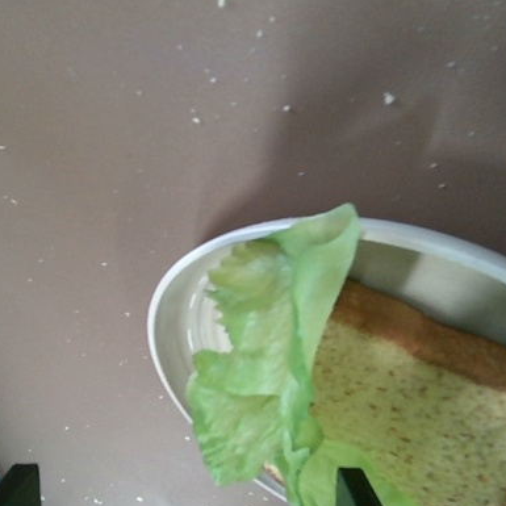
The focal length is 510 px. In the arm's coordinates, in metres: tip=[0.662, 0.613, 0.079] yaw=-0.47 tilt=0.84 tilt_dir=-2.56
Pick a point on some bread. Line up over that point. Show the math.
Bread: pixel (447, 410)
Spot straight below the gripper: (221, 431)
Gap right in the picture ≈ 0.066 m
Gap up in the picture ≈ 0.008 m
Picture right, in the arm's axes = (cos(yaw), sin(yaw)) = (cos(-0.47), sin(-0.47)) = (0.892, -0.453)
Picture up, in the arm's axes = (-sin(yaw), cos(yaw)) = (0.453, 0.892)
Move = gap right × picture right + gap up × picture up = 0.066 × (0.892, -0.453) + 0.008 × (0.453, 0.892) = (0.062, -0.023) m
New position = tip + move = (0.662, 0.613) + (0.062, -0.023) = (0.724, 0.590) m
Length of the move = √(0.062² + (-0.023)²) = 0.066 m
Lined up to begin with (within 0.02 m)? 0.066 ≥ 0.02, so no
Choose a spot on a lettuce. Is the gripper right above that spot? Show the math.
Lettuce: pixel (270, 359)
Spot straight below the gripper: (221, 431)
Gap right in the picture ≈ 0.009 m
Gap up in the picture ≈ 0.030 m
Picture right, in the arm's axes = (cos(yaw), sin(yaw)) = (cos(-0.47), sin(-0.47)) = (0.892, -0.453)
Picture up, in the arm's axes = (-sin(yaw), cos(yaw)) = (0.453, 0.892)
Move = gap right × picture right + gap up × picture up = 0.009 × (0.892, -0.453) + 0.030 × (0.453, 0.892) = (0.022, 0.023) m
New position = tip + move = (0.662, 0.613) + (0.022, 0.023) = (0.684, 0.636) m
Length of the move = √(0.022² + 0.023²) = 0.032 m
Lined up (within 0.02 m)? 0.032 ≥ 0.02, so no
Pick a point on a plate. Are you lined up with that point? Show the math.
Plate: pixel (176, 299)
Spot straight below the gripper: (221, 431)
Gap right in the picture ≈ -0.042 m
Gap up in the picture ≈ 0.008 m
Picture right, in the arm's axes = (cos(yaw), sin(yaw)) = (cos(-0.47), sin(-0.47)) = (0.892, -0.453)
Picture up, in the arm's axes = (-sin(yaw), cos(yaw)) = (0.453, 0.892)
Move = gap right × picture right + gap up × picture up = -0.042 × (0.892, -0.453) + 0.008 × (0.453, 0.892) = (-0.034, 0.026) m
New position = tip + move = (0.662, 0.613) + (-0.034, 0.026) = (0.628, 0.639) m
Length of the move = √((-0.034)² + 0.026²) = 0.043 m
Lined up (within 0.02 m)? 0.043 ≥ 0.02, so no
